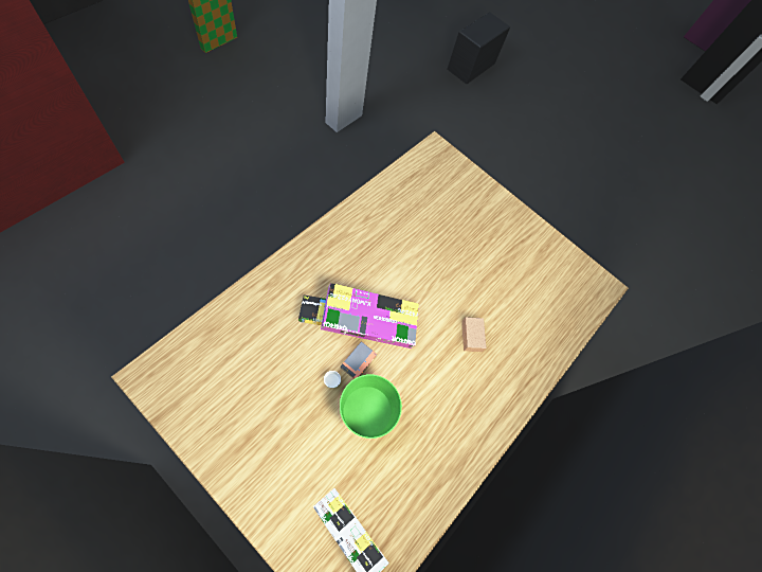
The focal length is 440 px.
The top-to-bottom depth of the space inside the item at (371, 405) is 2 in.
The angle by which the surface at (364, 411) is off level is 0 degrees.
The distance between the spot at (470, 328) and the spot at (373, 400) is 10 in.
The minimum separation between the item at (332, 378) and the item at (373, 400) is 1 in.
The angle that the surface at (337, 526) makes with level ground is 20 degrees.
